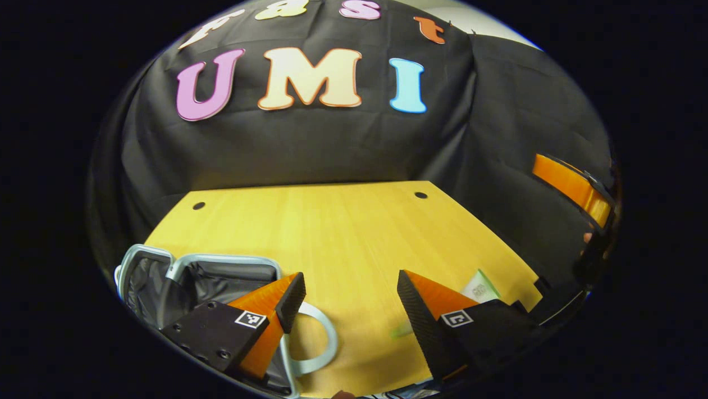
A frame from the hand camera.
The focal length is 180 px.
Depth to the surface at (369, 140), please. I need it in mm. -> 609 millimetres from the camera.
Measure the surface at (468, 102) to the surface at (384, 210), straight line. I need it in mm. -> Around 702 millimetres.
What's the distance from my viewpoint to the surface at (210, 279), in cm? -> I'd estimate 22.2 centimetres.
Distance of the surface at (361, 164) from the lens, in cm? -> The depth is 65.2 centimetres.
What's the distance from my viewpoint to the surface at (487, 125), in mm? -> 597 millimetres from the camera.
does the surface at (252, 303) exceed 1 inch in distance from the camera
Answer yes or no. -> yes
